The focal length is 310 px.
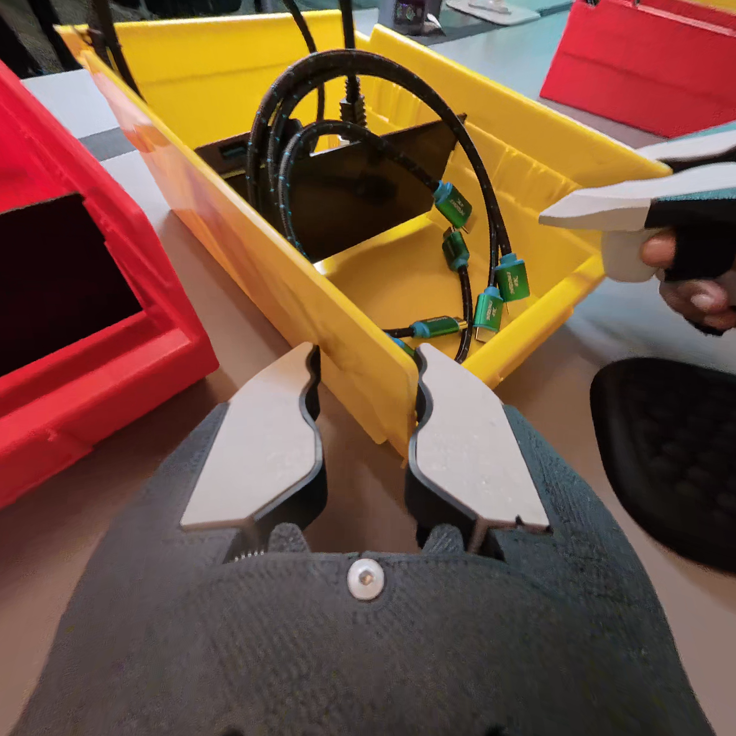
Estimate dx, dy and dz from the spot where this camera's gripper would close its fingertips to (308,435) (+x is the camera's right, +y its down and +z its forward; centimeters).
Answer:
(-1.5, 2.7, -6.3)

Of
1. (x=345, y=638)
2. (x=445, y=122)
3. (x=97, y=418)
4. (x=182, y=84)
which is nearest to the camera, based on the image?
(x=345, y=638)

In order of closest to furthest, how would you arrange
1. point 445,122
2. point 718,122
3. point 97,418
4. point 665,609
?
point 97,418 < point 665,609 < point 445,122 < point 718,122

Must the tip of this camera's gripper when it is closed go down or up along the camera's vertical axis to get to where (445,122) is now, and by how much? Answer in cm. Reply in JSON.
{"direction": "up", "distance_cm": 14.6}

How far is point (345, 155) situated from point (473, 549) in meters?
0.199

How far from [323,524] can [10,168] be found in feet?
1.218

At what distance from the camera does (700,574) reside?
0.162 metres

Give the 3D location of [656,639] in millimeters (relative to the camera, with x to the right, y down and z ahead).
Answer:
(44, 41, 47)

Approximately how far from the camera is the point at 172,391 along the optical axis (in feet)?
0.492

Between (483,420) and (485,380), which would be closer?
(483,420)

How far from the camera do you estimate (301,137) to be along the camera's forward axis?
147 millimetres

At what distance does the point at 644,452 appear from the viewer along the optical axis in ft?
0.575

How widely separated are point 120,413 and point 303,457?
109 millimetres

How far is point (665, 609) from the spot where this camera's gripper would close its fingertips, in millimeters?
195

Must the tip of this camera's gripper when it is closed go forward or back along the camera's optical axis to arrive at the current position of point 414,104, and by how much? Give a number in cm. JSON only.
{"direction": "forward", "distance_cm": 9.8}

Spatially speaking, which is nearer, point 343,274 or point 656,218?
point 656,218

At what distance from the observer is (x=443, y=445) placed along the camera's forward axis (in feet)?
0.259

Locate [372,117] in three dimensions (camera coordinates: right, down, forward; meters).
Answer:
(0.004, -0.219, 0.270)

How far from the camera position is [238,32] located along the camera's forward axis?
21.6 centimetres

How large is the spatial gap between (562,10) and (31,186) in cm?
132.7

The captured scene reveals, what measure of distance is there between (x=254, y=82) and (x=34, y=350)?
24.2 centimetres

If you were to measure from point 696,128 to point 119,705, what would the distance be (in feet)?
2.331

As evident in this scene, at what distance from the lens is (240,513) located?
63 mm

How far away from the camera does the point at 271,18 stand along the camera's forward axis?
22.2 centimetres

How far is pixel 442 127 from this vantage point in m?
0.211

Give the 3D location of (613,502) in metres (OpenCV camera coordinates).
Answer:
(0.140, 0.077, 0.177)

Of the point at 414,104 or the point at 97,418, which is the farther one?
the point at 414,104
